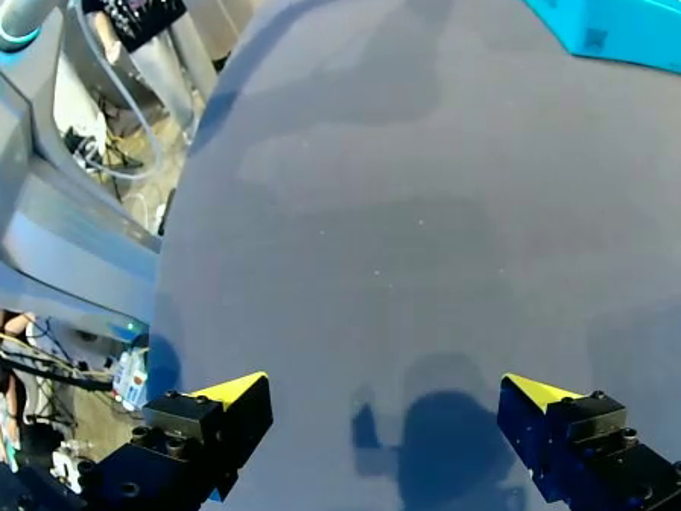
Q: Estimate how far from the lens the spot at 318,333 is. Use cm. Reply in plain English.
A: The spot at 318,333 sits 29.7cm from the camera.
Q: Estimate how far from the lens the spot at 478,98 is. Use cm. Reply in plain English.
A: The spot at 478,98 sits 34.6cm from the camera.
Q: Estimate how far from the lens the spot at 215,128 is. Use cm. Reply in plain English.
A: The spot at 215,128 sits 47.9cm from the camera.
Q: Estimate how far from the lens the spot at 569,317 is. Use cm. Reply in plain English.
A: The spot at 569,317 sits 22.8cm from the camera.
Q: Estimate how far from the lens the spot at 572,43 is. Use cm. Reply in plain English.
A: The spot at 572,43 sits 31.9cm from the camera.
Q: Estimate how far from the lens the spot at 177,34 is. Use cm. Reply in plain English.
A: The spot at 177,34 sits 114.2cm from the camera.
